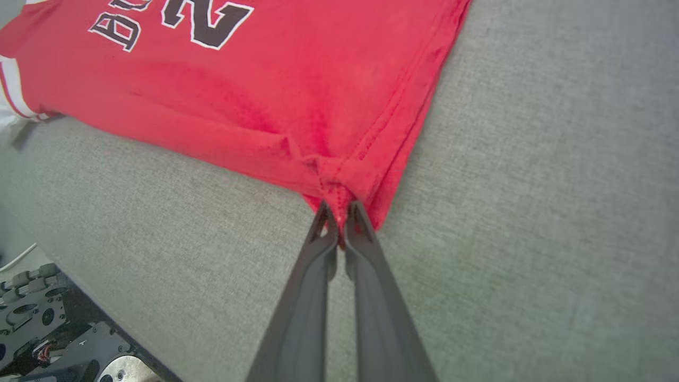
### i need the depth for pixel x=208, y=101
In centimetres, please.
about 16.9 cm

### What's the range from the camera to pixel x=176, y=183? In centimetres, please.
about 16.4 cm

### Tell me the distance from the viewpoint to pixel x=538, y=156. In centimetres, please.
about 12.8 cm

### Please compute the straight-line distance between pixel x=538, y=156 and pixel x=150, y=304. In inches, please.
about 9.3 in

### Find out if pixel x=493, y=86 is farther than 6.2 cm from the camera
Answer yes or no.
yes

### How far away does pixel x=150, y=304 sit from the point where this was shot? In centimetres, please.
about 15.9 cm

